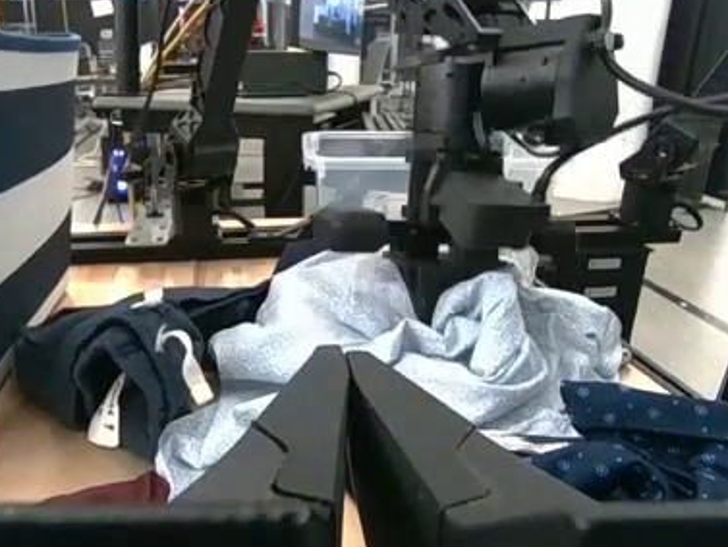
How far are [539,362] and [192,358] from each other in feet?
0.769

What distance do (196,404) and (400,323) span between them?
5.88 inches

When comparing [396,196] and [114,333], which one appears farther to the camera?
[396,196]

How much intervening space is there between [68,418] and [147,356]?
3.82 inches

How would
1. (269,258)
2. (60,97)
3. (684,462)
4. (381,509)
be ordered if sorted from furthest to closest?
(269,258) > (60,97) > (684,462) > (381,509)

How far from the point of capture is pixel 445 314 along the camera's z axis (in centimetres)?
44.8

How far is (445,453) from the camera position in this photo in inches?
2.77

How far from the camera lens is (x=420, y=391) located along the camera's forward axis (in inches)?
3.58

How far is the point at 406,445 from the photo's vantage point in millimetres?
73

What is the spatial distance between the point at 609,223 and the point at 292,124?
64.1cm

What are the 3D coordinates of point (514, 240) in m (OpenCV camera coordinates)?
(0.095, -0.021, 0.417)

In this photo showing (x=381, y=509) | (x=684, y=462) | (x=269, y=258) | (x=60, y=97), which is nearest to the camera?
(x=381, y=509)

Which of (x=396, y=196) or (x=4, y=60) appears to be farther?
(x=396, y=196)

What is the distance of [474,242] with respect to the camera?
0.414 metres

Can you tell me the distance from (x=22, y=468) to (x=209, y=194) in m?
0.434

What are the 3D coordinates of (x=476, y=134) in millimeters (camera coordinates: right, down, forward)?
(73, -93, 429)

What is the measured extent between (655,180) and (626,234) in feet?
0.319

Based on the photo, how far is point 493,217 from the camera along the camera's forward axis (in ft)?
1.341

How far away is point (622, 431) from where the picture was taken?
39.8 centimetres

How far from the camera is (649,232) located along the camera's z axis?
110.6cm

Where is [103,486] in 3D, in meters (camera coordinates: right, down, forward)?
(-0.173, 0.141, 0.398)

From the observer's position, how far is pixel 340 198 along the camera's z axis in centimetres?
70.0

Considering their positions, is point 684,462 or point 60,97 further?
point 60,97
